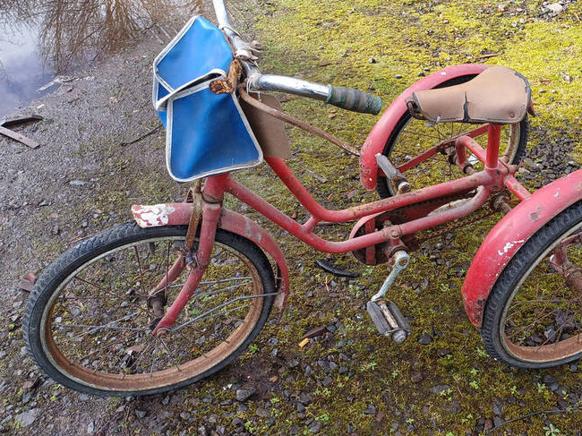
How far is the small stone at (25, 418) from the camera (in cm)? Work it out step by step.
Endpoints: (14, 421), (39, 411)
Actual size: about 12.2 cm
Size in the image = sqrt((39 - 14)^2 + (421 - 411)^2) = 27 px
Focal length: about 490 px
Distance from the camera = focal length * actual size / size in the image = 490 * 12.2 / 27 = 221.4 cm
